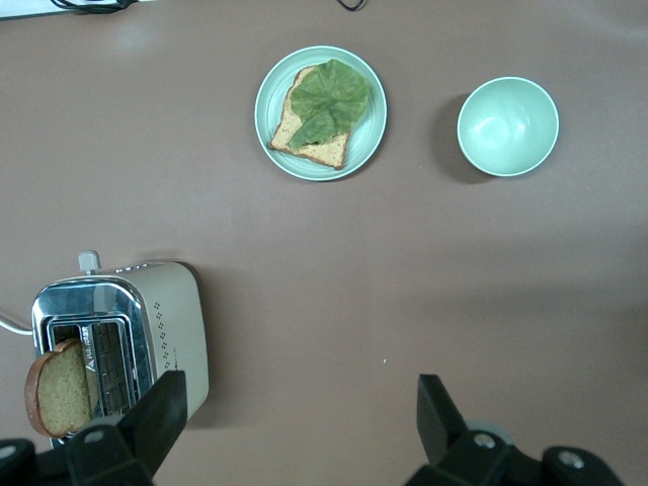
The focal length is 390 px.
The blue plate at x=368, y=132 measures 201mm across.
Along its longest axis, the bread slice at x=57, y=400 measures 104mm.
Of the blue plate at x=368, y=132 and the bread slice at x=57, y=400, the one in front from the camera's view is the bread slice.
